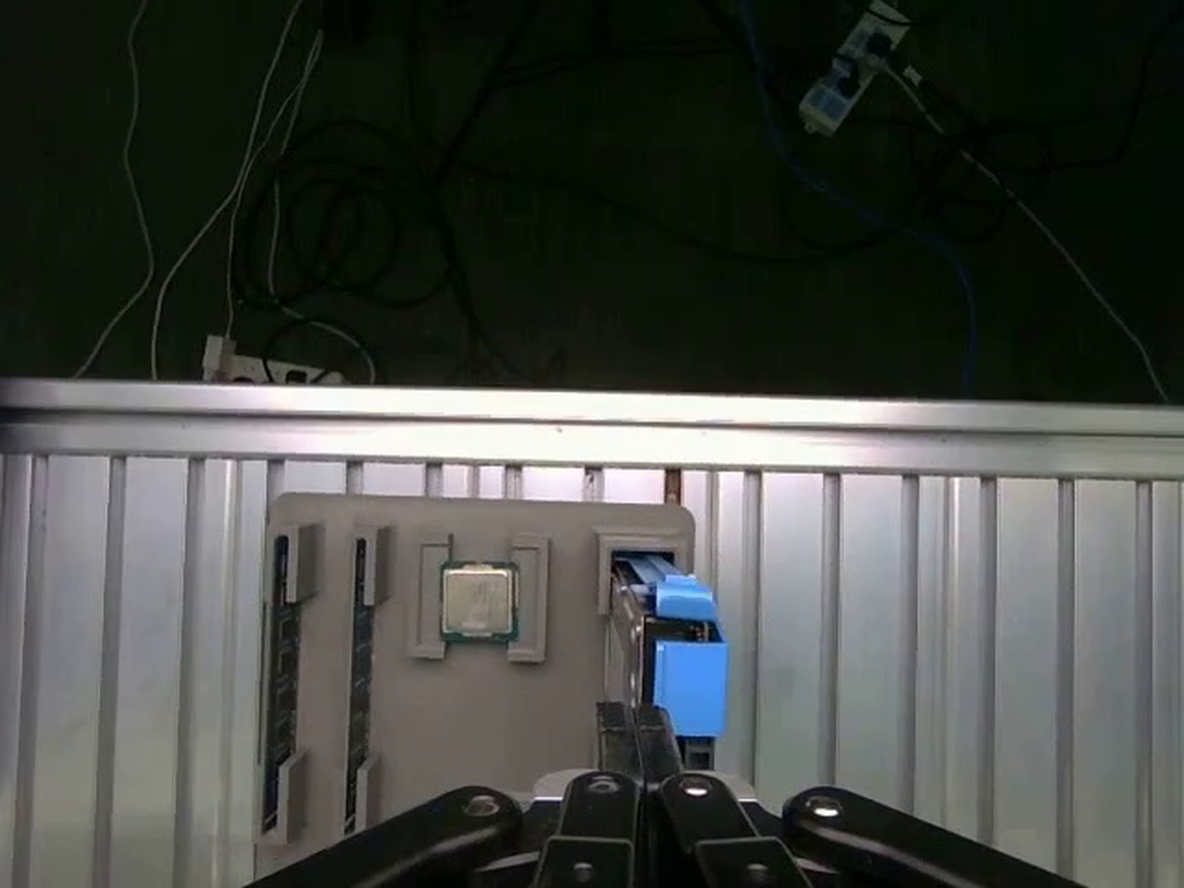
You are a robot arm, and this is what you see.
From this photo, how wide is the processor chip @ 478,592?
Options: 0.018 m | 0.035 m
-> 0.035 m
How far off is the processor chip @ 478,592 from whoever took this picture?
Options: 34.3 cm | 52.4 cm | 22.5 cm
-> 34.3 cm
